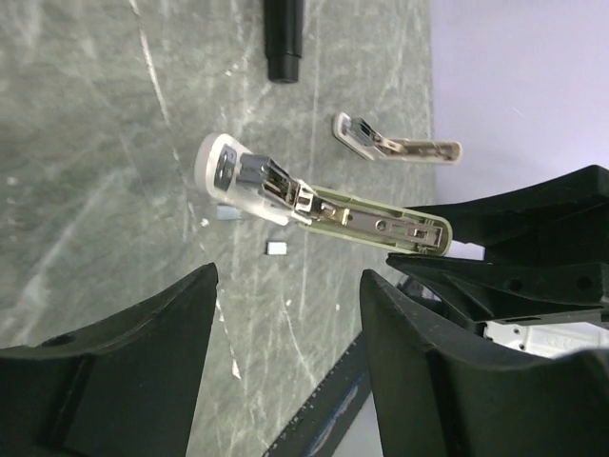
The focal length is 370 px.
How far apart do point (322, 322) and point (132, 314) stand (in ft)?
1.228

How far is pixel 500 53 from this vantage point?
66.0cm

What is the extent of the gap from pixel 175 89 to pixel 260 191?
0.445ft

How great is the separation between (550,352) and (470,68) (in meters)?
0.512

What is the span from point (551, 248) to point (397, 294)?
0.541 feet

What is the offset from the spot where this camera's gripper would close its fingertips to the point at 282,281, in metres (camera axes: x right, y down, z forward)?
(-0.015, 0.033, 0.230)

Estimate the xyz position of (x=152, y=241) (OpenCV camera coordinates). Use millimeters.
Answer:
(-104, 7, 257)

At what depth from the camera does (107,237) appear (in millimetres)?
231

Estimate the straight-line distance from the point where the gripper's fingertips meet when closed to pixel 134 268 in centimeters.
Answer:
14.6

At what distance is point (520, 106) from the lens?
0.674m

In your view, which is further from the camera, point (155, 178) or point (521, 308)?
point (155, 178)

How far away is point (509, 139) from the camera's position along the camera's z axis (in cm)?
70.6

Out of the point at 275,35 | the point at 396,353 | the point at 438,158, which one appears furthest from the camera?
the point at 438,158

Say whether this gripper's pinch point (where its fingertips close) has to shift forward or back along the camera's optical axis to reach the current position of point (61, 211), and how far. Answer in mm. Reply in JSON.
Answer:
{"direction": "forward", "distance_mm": 59}

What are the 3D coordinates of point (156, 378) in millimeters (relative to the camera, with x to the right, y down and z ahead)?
(-36, 36, 90)

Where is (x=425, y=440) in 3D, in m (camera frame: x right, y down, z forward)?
(0.024, 0.042, 0.073)

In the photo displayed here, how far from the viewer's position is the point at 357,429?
55.5 centimetres

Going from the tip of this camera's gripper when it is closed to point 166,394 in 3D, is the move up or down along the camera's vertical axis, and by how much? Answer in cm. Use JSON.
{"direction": "down", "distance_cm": 2.5}

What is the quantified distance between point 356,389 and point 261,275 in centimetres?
28.3

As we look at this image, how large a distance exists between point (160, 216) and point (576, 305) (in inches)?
9.97

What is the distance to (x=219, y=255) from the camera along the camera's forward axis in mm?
308

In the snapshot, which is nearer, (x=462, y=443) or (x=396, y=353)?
(x=462, y=443)

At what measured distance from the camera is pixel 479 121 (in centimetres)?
72.3

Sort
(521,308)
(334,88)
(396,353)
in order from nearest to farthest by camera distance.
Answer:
(396,353)
(521,308)
(334,88)

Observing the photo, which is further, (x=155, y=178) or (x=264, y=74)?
(x=264, y=74)

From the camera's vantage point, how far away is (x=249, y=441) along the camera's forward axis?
36.1cm

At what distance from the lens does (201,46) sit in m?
0.274
